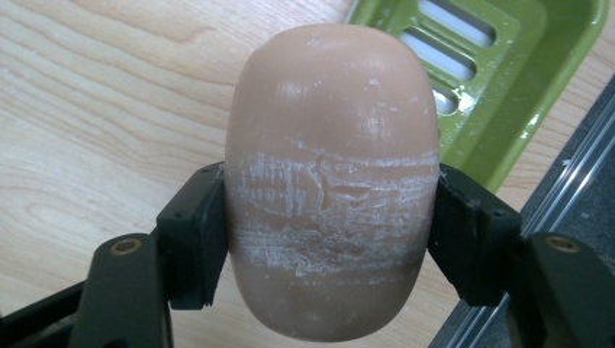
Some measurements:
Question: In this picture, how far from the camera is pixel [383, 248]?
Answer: 6.9 cm.

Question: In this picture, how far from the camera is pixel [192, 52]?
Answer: 15.7 cm.

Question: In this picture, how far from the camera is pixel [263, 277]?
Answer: 7.3 cm.

